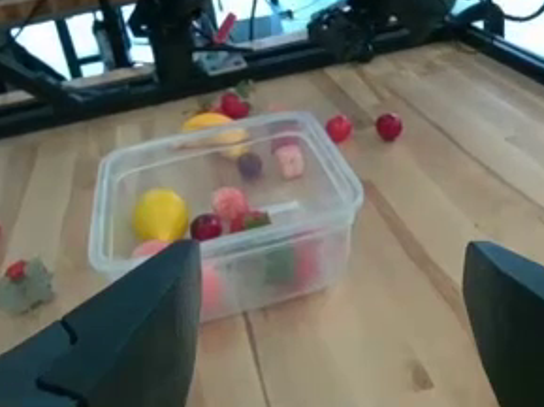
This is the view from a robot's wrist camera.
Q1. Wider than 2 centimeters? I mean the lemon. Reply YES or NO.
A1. YES

